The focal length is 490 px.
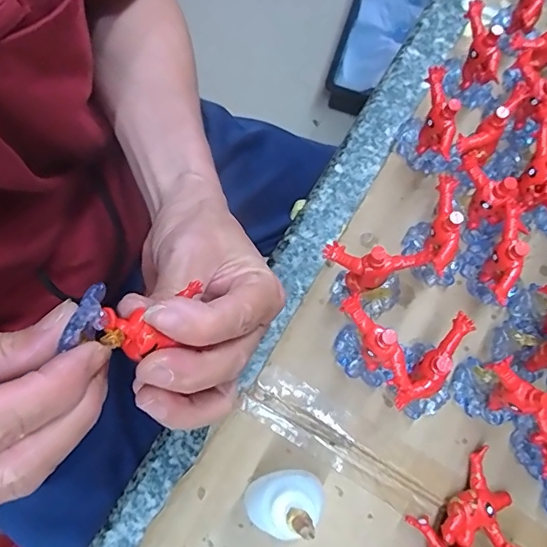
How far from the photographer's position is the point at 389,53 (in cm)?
114.6

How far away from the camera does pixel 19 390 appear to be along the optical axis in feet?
0.48

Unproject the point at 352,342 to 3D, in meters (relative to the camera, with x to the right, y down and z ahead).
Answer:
(0.042, 0.037, 0.259)

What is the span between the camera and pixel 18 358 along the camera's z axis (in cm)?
16.4

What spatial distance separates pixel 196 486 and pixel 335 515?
0.07 metres

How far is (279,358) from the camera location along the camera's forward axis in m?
0.26

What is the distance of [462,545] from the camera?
0.744 ft

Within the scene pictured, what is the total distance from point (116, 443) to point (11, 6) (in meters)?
0.30

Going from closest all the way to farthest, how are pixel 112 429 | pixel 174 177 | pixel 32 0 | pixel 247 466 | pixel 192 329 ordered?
pixel 192 329
pixel 32 0
pixel 247 466
pixel 174 177
pixel 112 429

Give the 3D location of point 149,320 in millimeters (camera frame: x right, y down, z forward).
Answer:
(-44, 17, 174)

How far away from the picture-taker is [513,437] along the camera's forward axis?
25.4cm

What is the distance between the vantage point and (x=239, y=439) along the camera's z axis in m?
0.24

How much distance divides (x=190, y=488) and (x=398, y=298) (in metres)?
0.15

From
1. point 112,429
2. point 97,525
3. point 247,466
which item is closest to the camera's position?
point 247,466

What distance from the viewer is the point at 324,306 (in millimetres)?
272

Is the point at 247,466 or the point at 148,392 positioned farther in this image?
the point at 247,466

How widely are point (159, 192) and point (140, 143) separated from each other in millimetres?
39

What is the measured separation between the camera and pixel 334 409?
25.4 centimetres

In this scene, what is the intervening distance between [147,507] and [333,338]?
0.13 m

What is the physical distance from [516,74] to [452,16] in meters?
0.07

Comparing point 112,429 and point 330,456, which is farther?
point 112,429

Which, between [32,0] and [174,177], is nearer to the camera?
[32,0]

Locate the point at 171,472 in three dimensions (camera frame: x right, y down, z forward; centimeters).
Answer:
(-5.1, 10.0, 24.4)
